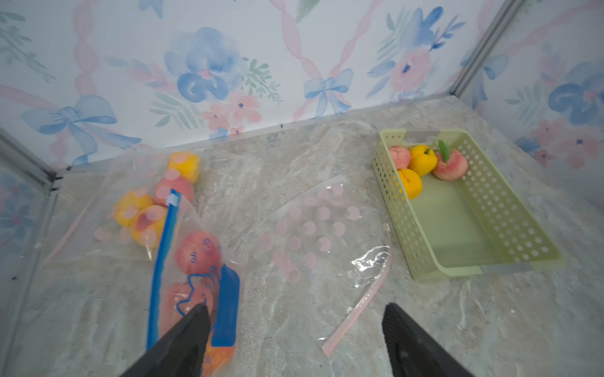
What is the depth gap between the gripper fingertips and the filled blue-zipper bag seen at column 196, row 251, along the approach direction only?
The fingertips would come level with the filled blue-zipper bag seen at column 196, row 251 after a forward move of 14.2 centimeters.
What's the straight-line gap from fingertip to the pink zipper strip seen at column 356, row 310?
The distance from the fingertips to the pink zipper strip seen at column 356, row 310 is 29.1 centimeters.
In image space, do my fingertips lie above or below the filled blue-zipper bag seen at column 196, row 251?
The fingertips appear below the filled blue-zipper bag seen at column 196, row 251 in the frame.
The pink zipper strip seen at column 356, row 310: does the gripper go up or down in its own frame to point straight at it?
For pointing at the pink zipper strip seen at column 356, row 310, the required vertical shift in the tool frame is down.
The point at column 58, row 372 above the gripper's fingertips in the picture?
No.
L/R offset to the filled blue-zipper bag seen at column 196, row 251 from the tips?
To line the gripper up with the filled blue-zipper bag seen at column 196, row 251, it needs to move 12.7 centimeters left.
